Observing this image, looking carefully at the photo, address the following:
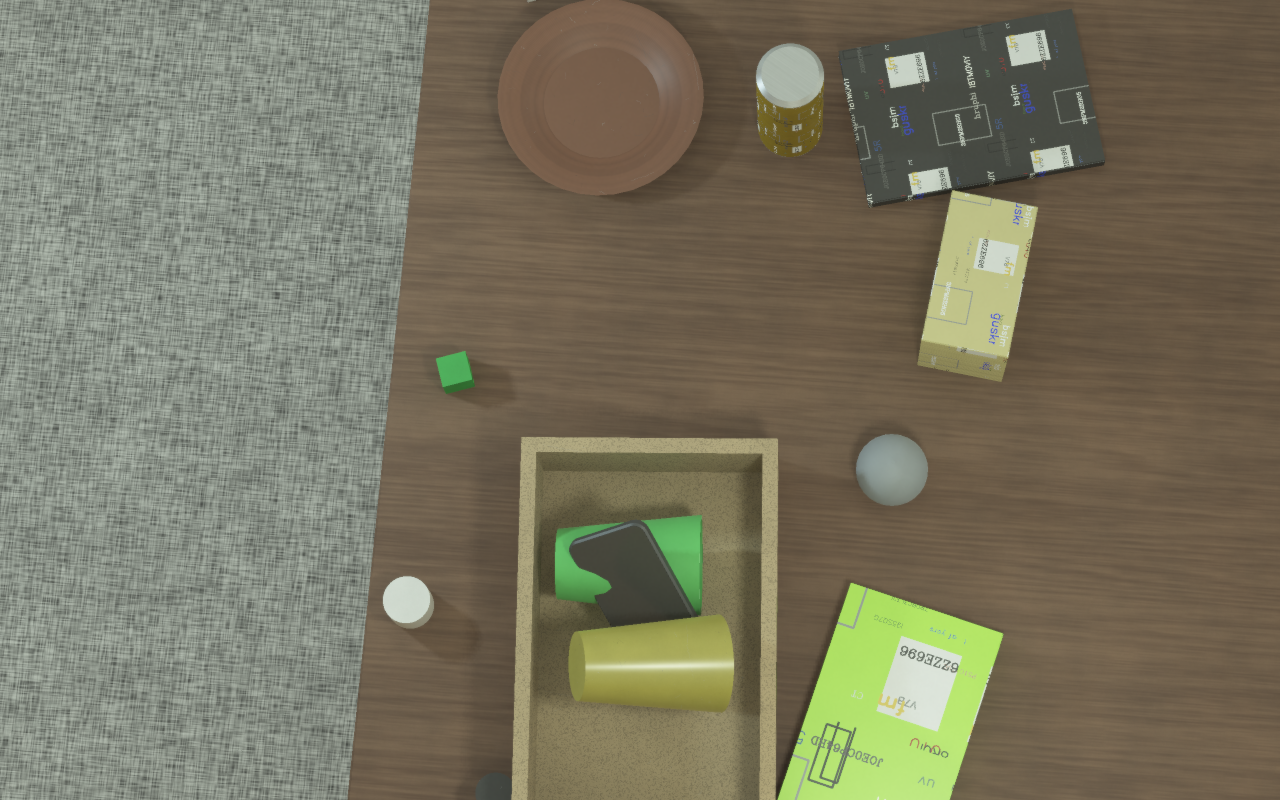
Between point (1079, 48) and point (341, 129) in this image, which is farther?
point (341, 129)

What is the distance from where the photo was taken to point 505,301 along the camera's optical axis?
98.89 inches

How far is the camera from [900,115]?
2.520m

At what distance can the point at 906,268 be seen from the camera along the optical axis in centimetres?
250.2

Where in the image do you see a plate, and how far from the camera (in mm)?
[600,97], 2544 mm

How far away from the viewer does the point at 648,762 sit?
2.417m

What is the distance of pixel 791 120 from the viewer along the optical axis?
2.431 m

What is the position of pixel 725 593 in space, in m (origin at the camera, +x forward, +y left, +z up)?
(2.445, -0.068, -0.153)

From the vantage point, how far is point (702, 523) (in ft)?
8.067

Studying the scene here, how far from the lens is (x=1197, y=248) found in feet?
8.182

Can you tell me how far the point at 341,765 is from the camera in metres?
3.286

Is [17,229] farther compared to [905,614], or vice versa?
[17,229]

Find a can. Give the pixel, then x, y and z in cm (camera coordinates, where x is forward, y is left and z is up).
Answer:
[790,99], at (239.9, -11.7, 23.4)

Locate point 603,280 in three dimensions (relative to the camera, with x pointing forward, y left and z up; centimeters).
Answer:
(251.2, 3.0, 9.7)

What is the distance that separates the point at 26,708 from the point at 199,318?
1.524 ft

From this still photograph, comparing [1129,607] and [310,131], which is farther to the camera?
[310,131]

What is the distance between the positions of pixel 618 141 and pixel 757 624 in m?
0.416

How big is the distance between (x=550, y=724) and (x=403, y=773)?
12.2 centimetres

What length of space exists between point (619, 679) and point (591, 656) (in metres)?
0.027
